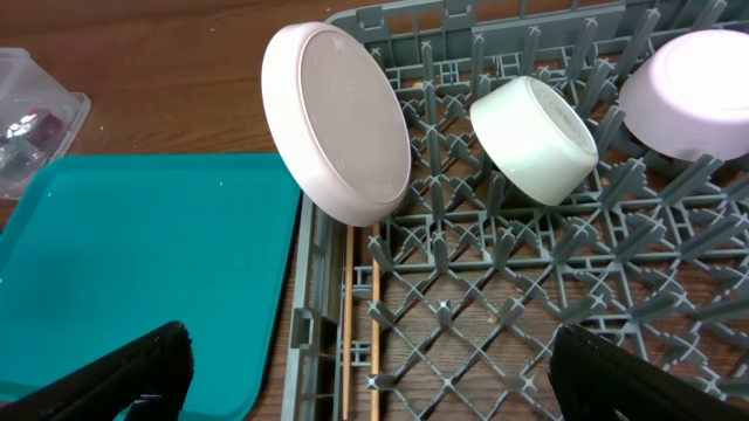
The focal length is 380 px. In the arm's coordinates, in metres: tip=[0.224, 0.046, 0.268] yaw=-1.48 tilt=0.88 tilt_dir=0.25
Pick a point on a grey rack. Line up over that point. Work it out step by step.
Grey rack: pixel (648, 223)
Spot straight below the gripper: (427, 374)
Gap right in the picture: about 0.183 m
Gap up in the picture: about 0.109 m
Picture right, in the arm's axes = (cos(yaw), sin(yaw)) = (cos(-1.48), sin(-1.48)) = (0.091, -0.996)
Picture up, in the arm's axes = (-sin(yaw), cos(yaw)) = (0.996, 0.091)
Move = gap right * picture right + gap up * picture up = 0.183 * (0.091, -0.996) + 0.109 * (0.996, 0.091) = (0.125, -0.172) m
Goal = tip + move = (0.224, 0.046) + (0.125, -0.172) = (0.349, -0.126) m
Distance to move = sqrt(0.125^2 + (-0.172)^2) = 0.213 m
Already lined up (within 0.02 m)? 0.213 >= 0.02, so no
